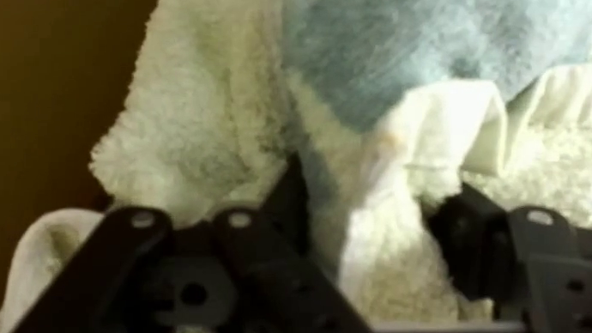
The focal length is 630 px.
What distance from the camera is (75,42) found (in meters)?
0.36

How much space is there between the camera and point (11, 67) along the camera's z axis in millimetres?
356

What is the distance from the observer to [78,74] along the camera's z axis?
368 mm

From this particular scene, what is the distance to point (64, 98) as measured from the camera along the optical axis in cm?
36.9

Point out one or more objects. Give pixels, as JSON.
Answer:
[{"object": "towel", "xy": [226, 50]}]

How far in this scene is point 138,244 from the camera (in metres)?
0.11

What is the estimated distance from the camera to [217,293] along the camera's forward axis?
0.372 feet

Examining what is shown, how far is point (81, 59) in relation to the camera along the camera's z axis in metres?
0.37

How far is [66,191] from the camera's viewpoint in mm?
382
